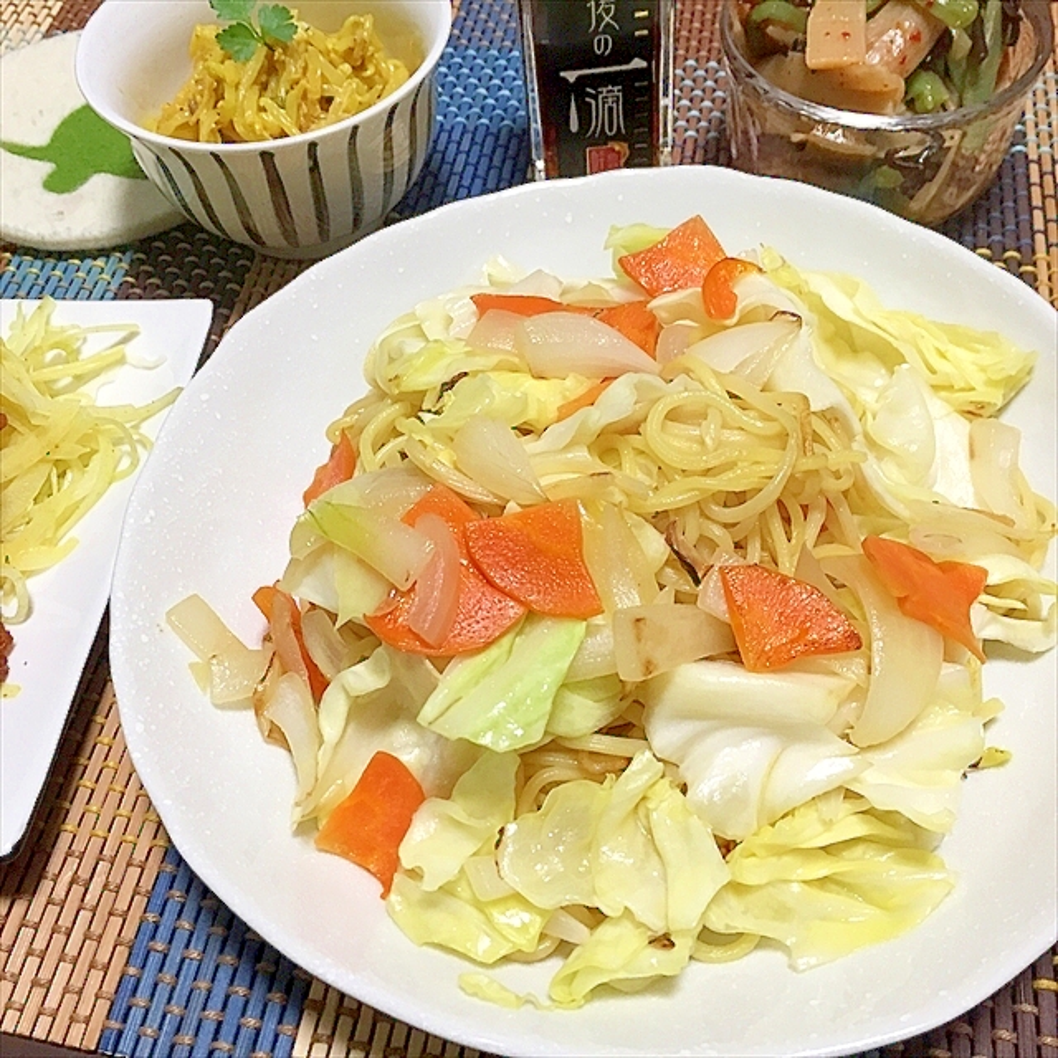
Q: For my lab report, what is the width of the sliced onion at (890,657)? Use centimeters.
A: 1.8 centimeters
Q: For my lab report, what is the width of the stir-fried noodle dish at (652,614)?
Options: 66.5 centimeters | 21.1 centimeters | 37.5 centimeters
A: 21.1 centimeters
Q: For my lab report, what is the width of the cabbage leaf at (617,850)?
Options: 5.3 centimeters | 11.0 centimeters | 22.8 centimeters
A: 5.3 centimeters
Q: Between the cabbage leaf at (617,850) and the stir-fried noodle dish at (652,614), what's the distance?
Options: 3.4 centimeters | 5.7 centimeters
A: 5.7 centimeters
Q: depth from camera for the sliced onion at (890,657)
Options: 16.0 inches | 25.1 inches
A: 16.0 inches
